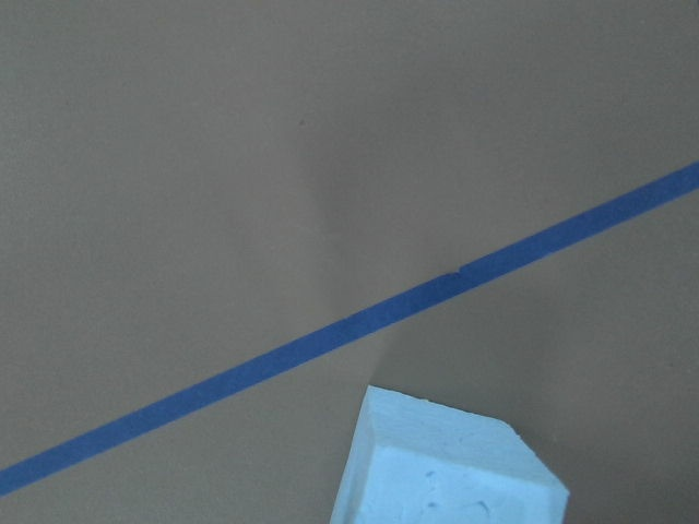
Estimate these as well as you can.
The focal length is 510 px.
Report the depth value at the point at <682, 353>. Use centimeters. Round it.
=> About 20 cm from the camera.
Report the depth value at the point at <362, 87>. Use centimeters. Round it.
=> About 19 cm from the camera.
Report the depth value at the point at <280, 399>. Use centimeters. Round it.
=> About 20 cm from the camera.
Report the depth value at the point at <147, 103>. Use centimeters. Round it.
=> About 19 cm from the camera.
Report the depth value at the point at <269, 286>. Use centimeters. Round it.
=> About 20 cm from the camera.
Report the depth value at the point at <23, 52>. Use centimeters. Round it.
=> About 19 cm from the camera.
